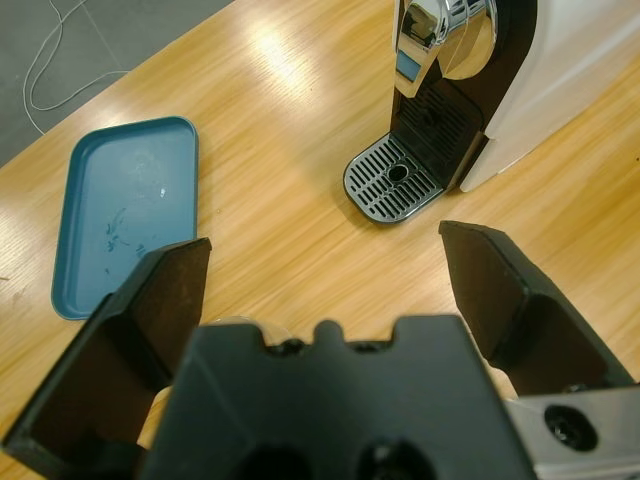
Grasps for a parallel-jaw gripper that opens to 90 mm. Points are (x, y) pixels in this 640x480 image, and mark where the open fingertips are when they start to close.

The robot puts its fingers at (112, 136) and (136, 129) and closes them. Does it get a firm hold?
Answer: No

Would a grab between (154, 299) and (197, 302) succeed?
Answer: No

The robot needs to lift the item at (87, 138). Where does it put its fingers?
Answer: [[59, 174], [93, 168]]

